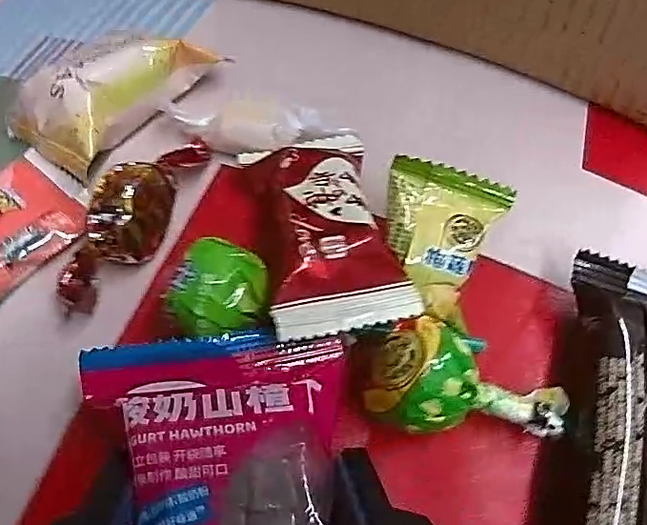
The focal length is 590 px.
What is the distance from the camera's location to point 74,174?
15.6 centimetres

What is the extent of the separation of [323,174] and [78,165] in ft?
0.228

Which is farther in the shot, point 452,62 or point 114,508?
point 452,62

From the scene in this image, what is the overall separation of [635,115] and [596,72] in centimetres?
2.2

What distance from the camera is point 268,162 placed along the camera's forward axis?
0.503ft

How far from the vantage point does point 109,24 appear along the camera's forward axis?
206 mm

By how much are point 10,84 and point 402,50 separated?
14.4cm

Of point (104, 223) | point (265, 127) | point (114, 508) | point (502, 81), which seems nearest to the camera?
point (114, 508)

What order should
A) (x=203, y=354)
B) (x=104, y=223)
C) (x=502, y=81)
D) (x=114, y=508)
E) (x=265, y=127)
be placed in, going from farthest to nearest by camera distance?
(x=502, y=81), (x=265, y=127), (x=104, y=223), (x=203, y=354), (x=114, y=508)

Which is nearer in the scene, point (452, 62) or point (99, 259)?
point (99, 259)

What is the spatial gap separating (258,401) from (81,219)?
79 millimetres

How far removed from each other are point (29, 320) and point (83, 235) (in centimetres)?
2.9

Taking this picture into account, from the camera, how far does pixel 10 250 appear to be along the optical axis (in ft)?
0.467

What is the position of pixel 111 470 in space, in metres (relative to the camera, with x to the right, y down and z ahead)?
(-0.040, 0.039, 0.101)

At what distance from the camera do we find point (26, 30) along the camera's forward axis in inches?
8.11

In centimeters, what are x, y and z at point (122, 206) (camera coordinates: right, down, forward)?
(-5.0, -1.5, 14.1)

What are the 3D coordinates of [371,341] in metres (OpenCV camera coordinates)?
(0.011, 0.017, 0.130)

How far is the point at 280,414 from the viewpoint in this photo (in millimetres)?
110

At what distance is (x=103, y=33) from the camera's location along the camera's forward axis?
203mm

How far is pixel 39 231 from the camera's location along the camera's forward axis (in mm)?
147

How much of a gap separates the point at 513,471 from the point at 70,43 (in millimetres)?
208

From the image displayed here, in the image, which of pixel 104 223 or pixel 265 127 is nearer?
pixel 104 223

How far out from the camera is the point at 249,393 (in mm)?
111
